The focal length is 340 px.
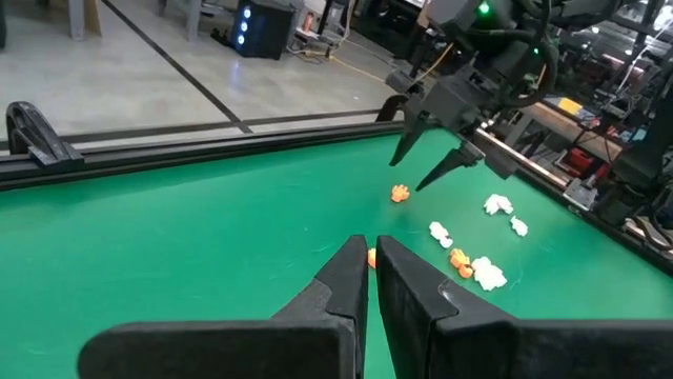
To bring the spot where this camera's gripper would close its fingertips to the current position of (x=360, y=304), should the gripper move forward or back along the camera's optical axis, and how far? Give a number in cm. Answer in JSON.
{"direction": "back", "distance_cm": 4.4}

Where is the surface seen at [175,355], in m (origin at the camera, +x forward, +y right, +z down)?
(0.036, -0.018, 0.017)

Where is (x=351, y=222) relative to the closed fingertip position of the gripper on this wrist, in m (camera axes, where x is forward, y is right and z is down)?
(0.258, 0.003, 0.013)

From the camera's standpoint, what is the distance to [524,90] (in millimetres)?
367

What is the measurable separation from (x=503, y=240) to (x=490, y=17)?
0.281 metres

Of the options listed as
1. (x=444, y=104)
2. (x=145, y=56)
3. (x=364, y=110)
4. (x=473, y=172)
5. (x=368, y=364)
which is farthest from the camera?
(x=364, y=110)

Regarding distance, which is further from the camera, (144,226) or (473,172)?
(473,172)

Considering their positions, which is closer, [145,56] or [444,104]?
[444,104]

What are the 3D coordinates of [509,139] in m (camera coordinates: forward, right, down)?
(2.004, 1.006, -0.318)

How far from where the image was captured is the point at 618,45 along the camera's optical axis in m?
2.635

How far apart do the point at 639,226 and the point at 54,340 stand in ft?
2.772

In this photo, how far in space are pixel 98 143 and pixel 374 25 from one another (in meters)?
3.699

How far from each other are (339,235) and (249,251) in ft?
0.311

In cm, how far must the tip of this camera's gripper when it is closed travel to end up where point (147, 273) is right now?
19.4

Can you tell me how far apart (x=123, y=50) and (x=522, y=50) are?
98.51 inches

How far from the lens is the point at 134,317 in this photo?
8.23 inches

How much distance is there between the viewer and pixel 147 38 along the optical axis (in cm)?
244.6

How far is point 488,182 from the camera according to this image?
0.607 metres

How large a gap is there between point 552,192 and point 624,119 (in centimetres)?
129.9

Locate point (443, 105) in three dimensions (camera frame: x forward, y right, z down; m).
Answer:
(0.356, 0.109, -0.092)

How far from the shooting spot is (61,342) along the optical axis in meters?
0.185

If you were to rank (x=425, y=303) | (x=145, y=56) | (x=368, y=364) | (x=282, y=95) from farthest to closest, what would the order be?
(x=282, y=95), (x=145, y=56), (x=368, y=364), (x=425, y=303)

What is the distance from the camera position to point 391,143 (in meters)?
0.582

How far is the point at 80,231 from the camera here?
0.241 m

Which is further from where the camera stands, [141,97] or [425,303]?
[141,97]

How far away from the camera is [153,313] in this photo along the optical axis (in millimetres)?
216

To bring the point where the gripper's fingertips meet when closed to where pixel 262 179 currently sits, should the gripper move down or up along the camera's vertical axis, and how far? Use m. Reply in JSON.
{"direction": "up", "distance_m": 0.034}
